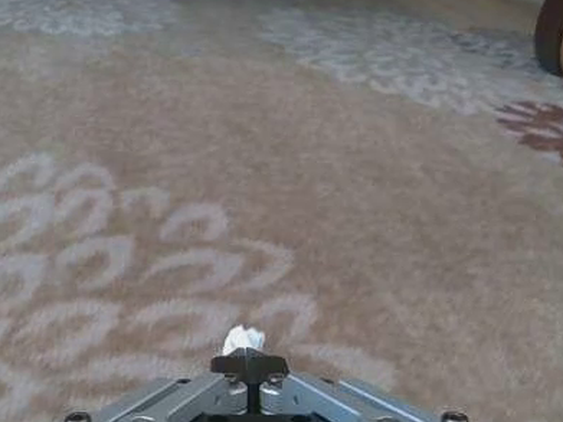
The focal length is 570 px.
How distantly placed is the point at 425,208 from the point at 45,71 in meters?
0.372

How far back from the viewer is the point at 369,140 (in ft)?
1.750

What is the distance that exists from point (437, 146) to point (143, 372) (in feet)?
1.281

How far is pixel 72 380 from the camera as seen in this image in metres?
0.239

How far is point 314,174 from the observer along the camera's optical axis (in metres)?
0.453

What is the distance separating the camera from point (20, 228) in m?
0.322

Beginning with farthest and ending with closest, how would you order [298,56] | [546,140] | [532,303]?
[298,56] → [546,140] → [532,303]

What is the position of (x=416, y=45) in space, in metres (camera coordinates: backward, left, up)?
(-0.868, -0.196, 0.244)

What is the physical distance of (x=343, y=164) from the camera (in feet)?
1.570

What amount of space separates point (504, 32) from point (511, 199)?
2.237ft

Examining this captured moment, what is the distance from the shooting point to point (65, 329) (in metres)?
0.264

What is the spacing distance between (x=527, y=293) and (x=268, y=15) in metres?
0.633

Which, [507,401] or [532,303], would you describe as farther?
[532,303]

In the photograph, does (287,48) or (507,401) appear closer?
(507,401)

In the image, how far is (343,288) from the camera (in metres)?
0.338

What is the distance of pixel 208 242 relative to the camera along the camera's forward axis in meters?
0.348

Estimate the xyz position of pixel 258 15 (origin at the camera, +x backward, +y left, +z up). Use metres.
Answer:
(-0.861, 0.037, 0.294)

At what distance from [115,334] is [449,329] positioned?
0.610 feet

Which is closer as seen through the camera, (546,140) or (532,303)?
(532,303)

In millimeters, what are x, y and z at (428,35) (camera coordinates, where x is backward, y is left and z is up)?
(-936, -230, 278)

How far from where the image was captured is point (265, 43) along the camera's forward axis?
2.412ft

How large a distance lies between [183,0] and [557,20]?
53.1 centimetres

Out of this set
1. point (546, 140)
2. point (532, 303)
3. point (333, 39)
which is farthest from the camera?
point (333, 39)
